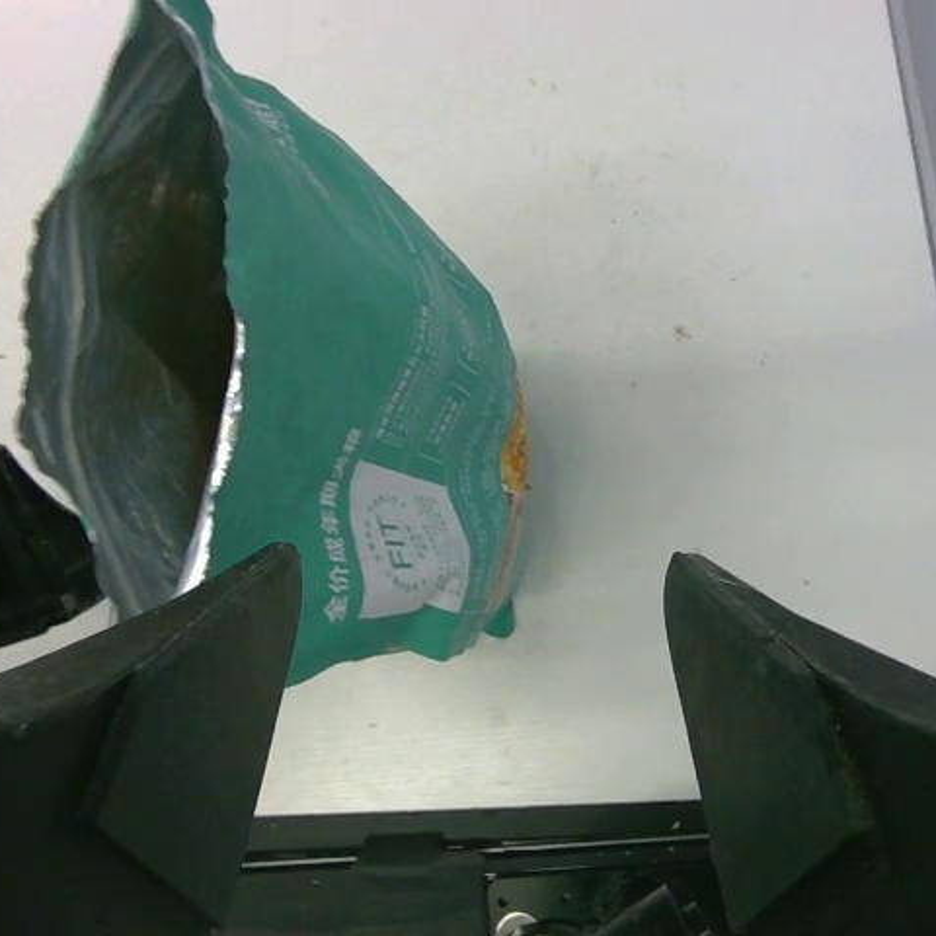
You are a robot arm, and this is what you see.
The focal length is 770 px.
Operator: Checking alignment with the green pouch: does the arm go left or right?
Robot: Left.
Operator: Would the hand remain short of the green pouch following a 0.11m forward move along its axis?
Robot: No.
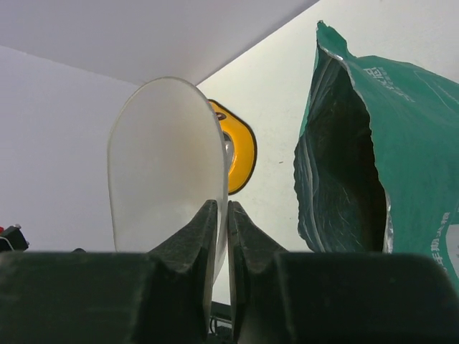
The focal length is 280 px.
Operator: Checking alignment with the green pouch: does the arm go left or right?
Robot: Right.
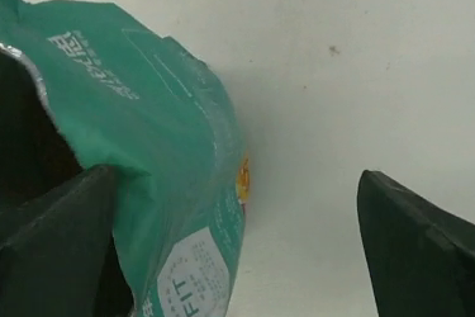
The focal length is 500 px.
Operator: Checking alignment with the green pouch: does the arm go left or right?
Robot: Left.
